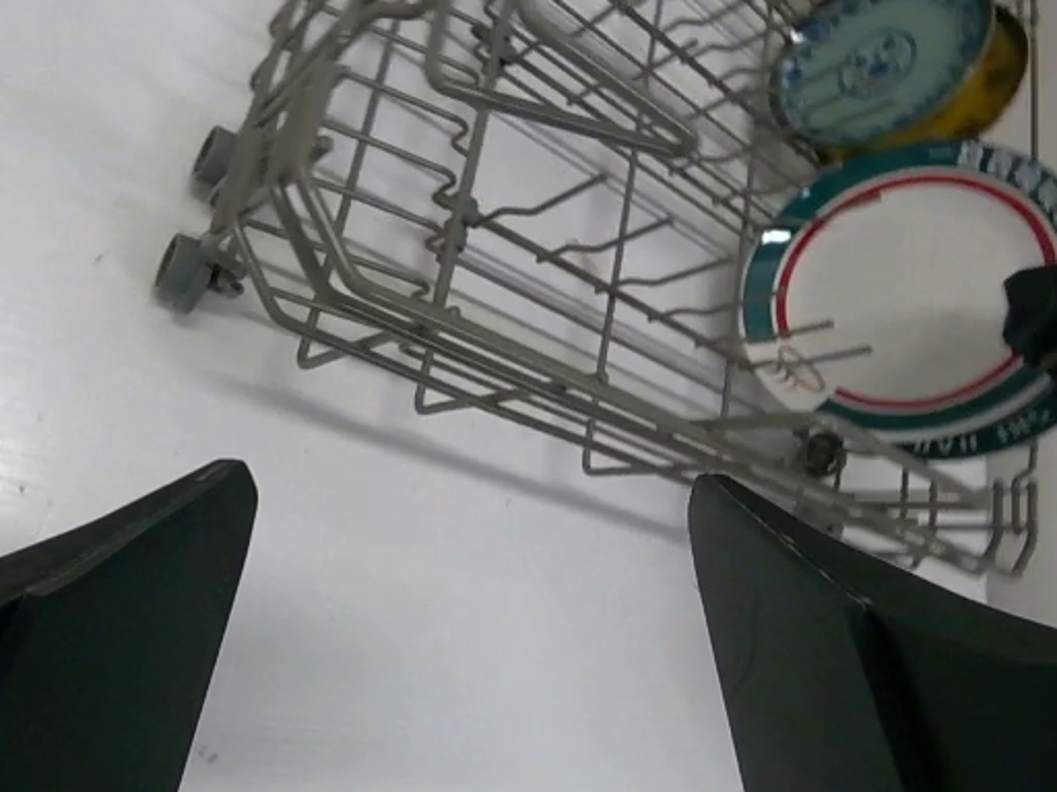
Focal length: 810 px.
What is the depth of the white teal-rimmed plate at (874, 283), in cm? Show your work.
Real size ≈ 19.1 cm
Edge pixels: (882, 436), (953, 143)
Apparent size = √((953 − 882)² + (436 − 143)²) = 301 px
Depth = focal length × real size ÷ apparent size = 810 × 19.1 ÷ 301 = 51.4 cm
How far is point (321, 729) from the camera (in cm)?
36.6
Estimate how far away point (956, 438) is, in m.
0.460
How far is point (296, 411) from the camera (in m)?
0.379
